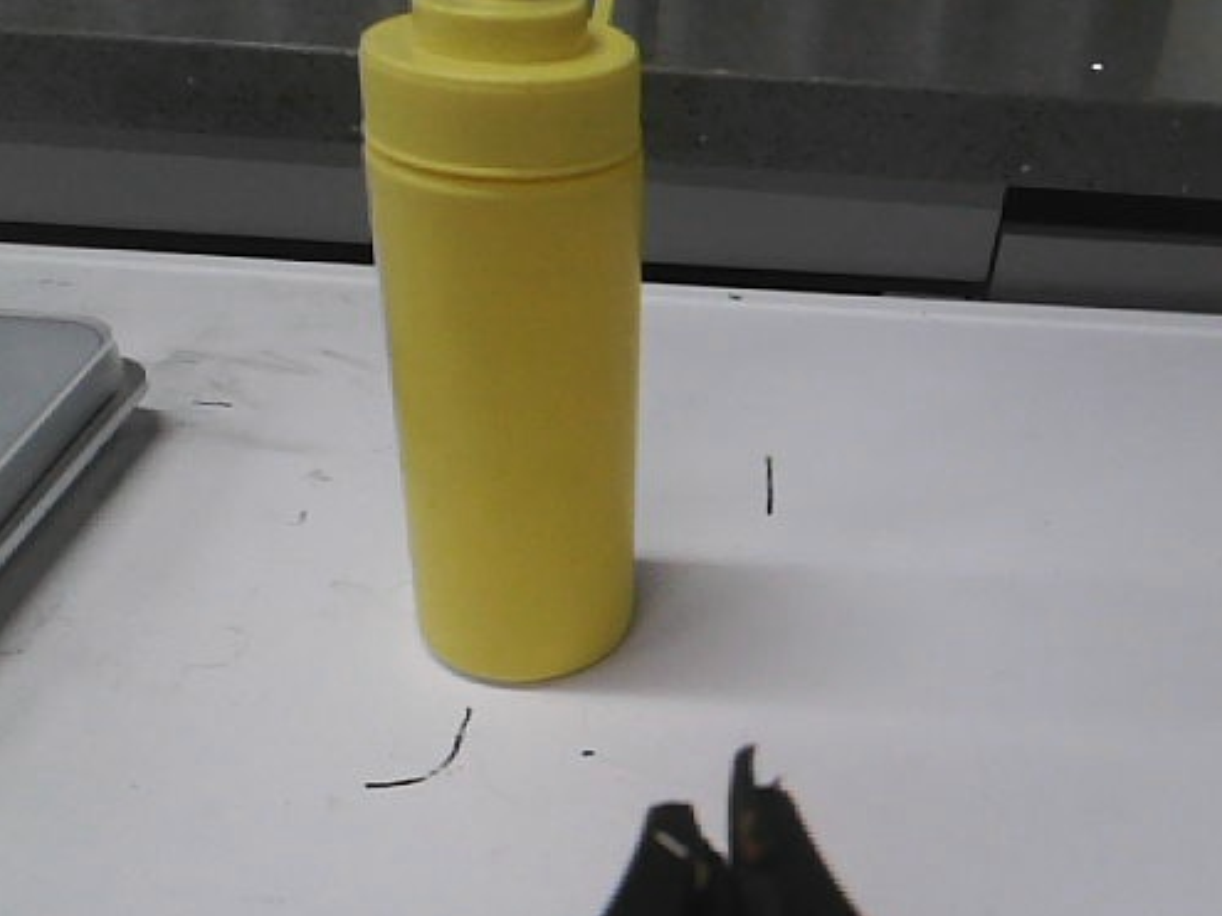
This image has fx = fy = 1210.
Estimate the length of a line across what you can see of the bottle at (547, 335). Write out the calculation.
Real size ~ 5.8 cm
Opposite edges: (390, 341), (637, 332)
Apparent size = sqrt((637 - 390)**2 + (341 - 332)**2) = 247 px
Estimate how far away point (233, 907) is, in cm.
27.4
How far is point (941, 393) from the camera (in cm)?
49.0
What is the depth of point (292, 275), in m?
0.542
